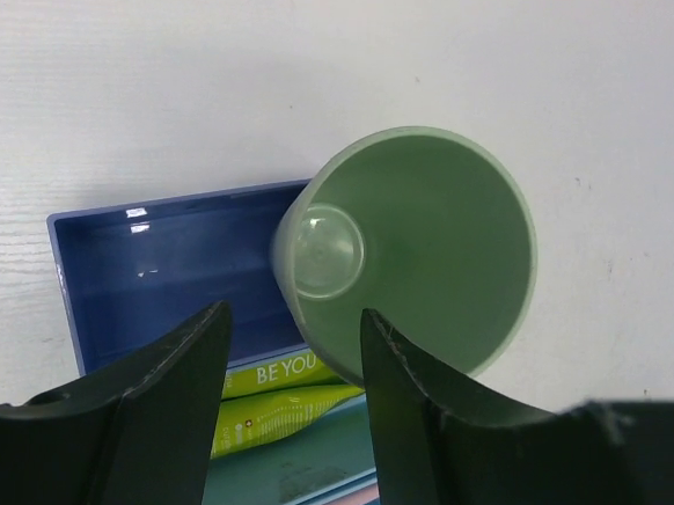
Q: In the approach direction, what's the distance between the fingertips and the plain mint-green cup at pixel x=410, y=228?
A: Still 6.0 cm.
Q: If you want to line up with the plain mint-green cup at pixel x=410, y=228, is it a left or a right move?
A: Going by the photo, right.
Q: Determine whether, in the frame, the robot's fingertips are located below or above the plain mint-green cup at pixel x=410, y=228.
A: The robot's fingertips appear below the plain mint-green cup at pixel x=410, y=228 in the frame.
